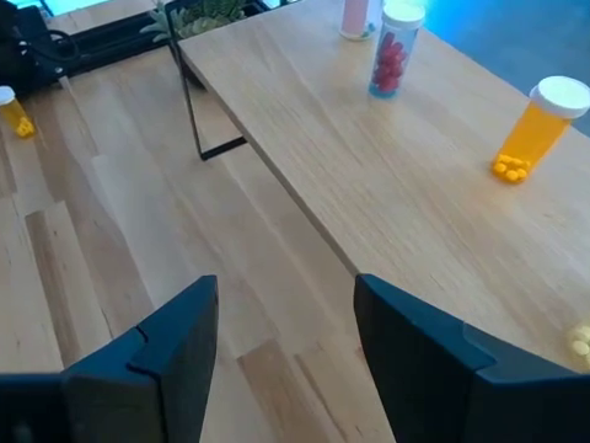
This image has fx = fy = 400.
the yellow bottle at pixel x=562, y=96 lateral displacement - Right: 0.147 m
gripper advance to level with the yellow bottle at pixel x=562, y=96 - 0.117 m
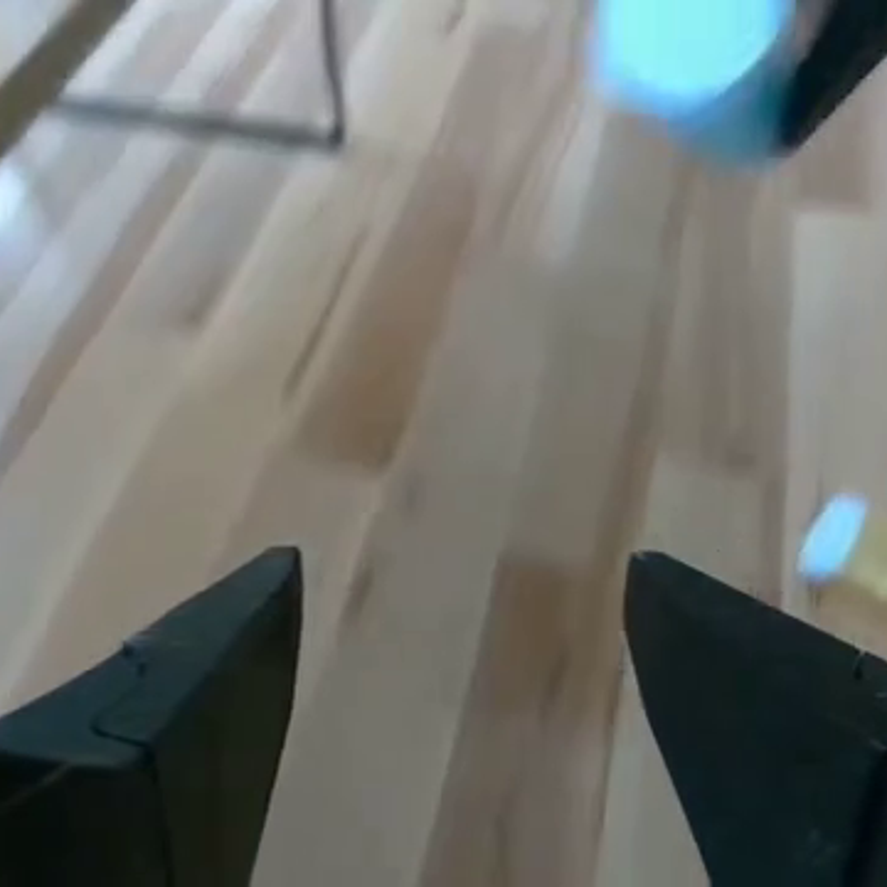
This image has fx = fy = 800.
the yellow bottle at pixel x=870, y=553 lateral displacement - Right: 0.137 m
gripper advance to level with the yellow bottle at pixel x=870, y=553 - 0.131 m
